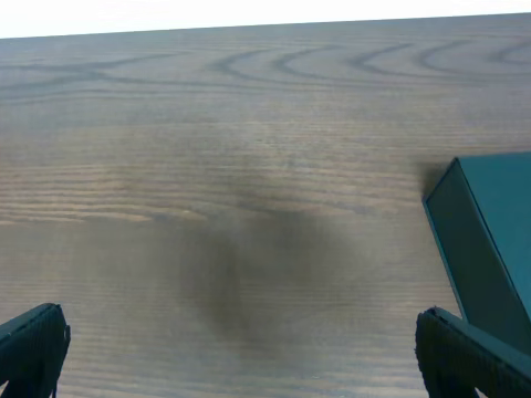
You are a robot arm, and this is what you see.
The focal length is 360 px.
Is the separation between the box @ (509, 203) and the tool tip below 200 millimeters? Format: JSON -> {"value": false}
